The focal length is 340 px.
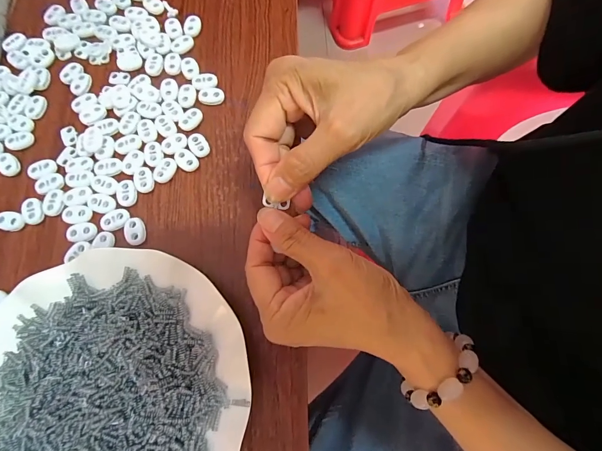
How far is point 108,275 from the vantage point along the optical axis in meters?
0.245

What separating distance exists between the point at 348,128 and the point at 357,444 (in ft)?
0.949

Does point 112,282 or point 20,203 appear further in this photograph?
point 20,203

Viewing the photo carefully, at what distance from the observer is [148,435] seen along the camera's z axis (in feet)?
0.704

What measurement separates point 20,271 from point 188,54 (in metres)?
0.236

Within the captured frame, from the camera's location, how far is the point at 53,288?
24.1 centimetres

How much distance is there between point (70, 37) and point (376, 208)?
1.144ft

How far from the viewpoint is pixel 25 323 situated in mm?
234

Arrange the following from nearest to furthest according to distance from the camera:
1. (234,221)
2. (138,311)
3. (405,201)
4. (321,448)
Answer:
(138,311) → (234,221) → (321,448) → (405,201)

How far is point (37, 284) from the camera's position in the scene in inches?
9.46

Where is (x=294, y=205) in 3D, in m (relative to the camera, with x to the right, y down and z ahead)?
(-0.005, -0.013, 0.224)

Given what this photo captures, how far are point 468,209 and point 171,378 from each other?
0.324 meters

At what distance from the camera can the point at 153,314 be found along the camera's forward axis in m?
0.237

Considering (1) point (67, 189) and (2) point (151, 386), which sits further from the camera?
(1) point (67, 189)

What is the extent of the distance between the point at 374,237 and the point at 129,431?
11.71 inches

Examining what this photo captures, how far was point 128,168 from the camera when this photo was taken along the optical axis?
11.10 inches

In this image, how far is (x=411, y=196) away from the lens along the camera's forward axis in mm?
368

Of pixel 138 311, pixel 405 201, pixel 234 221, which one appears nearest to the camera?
pixel 138 311

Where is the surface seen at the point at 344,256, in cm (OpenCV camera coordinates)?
(2.4, 1.7, 18.8)

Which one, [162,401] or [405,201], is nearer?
[162,401]

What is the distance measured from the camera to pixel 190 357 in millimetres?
229

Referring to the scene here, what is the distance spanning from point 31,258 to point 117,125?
0.128 meters

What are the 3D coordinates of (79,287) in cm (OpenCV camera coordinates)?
(-15.9, 4.4, 24.3)
